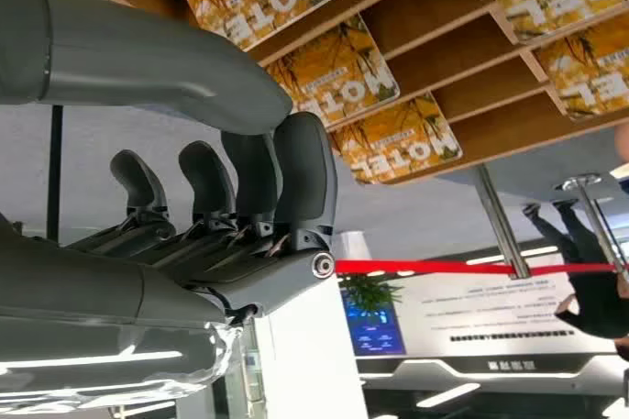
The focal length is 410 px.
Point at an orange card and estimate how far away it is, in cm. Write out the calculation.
Position in the image: (394, 140)
Endpoints: (346, 163), (447, 124)
Span in pixels = sqrt((447 - 346)**2 + (163 - 124)**2) = 108 px
Physical span ~ 5.8 cm
Depth = focal length * physical span / span in pixels = 410 * 5.8 / 108 = 22.0 cm
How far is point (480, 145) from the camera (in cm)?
23.4
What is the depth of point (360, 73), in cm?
18.8
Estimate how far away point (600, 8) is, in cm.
14.5
